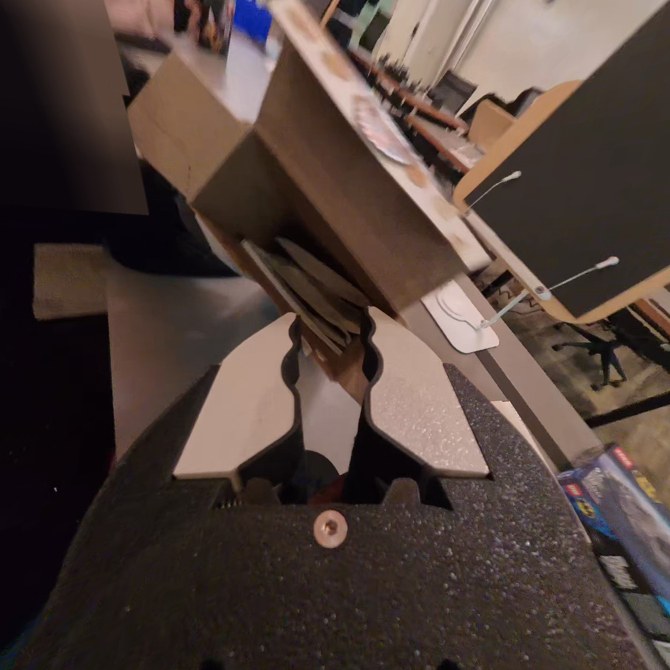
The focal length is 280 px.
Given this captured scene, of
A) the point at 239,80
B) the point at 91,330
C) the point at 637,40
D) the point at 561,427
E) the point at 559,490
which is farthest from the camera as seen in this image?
the point at 239,80

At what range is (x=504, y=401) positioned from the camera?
1.549 ft

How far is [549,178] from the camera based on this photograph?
0.443 metres

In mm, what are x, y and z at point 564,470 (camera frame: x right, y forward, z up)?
(377, 462, -222)

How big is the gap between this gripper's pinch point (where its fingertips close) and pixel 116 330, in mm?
273

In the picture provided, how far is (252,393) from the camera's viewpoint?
8.2 centimetres

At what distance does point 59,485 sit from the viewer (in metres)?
0.235

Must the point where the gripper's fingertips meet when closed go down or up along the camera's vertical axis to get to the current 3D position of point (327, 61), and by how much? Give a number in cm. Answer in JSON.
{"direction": "up", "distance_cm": 10.4}

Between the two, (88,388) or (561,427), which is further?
(561,427)

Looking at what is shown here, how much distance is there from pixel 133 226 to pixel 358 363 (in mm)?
360

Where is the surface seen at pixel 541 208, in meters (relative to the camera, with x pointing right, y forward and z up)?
(0.329, 0.448, 0.202)

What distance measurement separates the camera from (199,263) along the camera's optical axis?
0.369 m

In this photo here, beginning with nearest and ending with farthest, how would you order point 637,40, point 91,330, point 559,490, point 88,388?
point 559,490, point 88,388, point 91,330, point 637,40

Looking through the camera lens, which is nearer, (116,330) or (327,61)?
(327,61)

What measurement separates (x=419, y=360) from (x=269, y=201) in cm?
19.2

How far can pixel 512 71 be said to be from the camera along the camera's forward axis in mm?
4015

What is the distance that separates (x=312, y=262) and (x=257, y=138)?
8.6cm

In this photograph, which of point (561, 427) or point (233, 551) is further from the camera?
point (561, 427)

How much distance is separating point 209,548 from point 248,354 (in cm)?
5.9

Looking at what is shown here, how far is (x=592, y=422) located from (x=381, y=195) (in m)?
2.212

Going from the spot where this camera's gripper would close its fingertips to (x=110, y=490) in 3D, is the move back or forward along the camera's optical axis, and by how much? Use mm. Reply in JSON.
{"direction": "back", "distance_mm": 84}

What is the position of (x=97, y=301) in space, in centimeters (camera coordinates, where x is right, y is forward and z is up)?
(-84.8, 100.3, 11.9)

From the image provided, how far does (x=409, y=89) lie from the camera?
2.235 m

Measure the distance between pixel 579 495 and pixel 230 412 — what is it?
0.527m

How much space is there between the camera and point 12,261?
390 millimetres

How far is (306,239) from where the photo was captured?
0.228m

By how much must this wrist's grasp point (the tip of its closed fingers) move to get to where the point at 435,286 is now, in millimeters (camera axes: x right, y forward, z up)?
(52, 0, 15)
